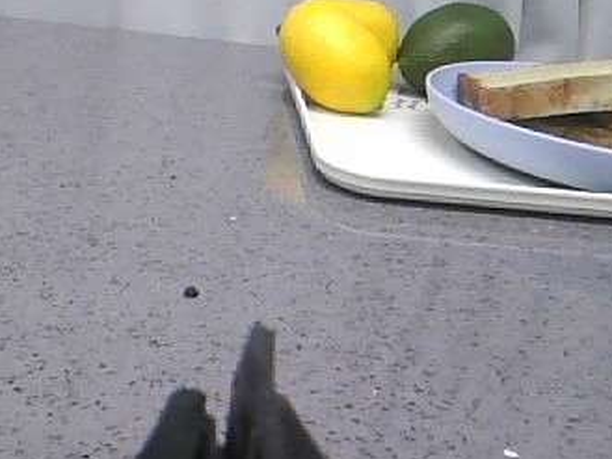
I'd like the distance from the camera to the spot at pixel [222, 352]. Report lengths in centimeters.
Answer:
Approximately 30.1 centimetres.
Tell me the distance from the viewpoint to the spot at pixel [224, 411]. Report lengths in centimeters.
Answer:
The spot at pixel [224, 411] sits about 27.0 centimetres away.
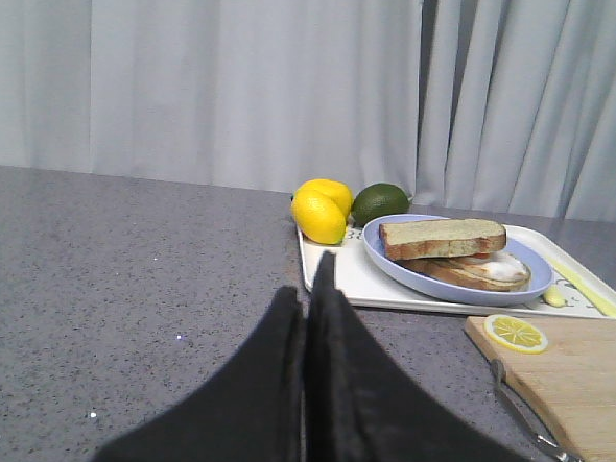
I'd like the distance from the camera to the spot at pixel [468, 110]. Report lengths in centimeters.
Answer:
Approximately 82.3 centimetres.
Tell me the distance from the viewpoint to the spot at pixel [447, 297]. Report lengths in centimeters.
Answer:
The spot at pixel [447, 297] sits about 53.5 centimetres away.
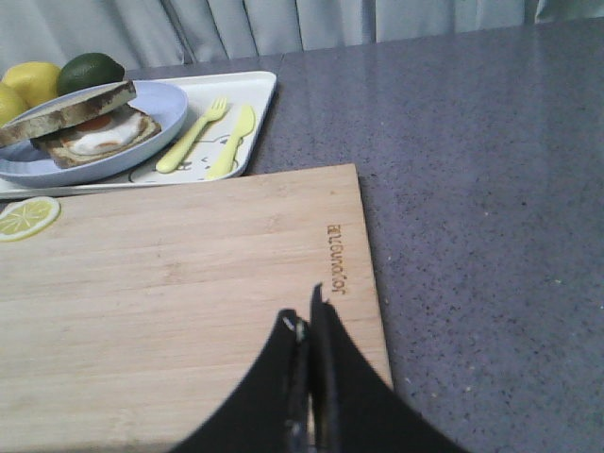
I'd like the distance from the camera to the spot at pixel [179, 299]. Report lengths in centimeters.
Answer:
Approximately 31.3 centimetres.
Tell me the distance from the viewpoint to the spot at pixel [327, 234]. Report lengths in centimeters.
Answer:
The spot at pixel [327, 234] sits about 34.4 centimetres away.
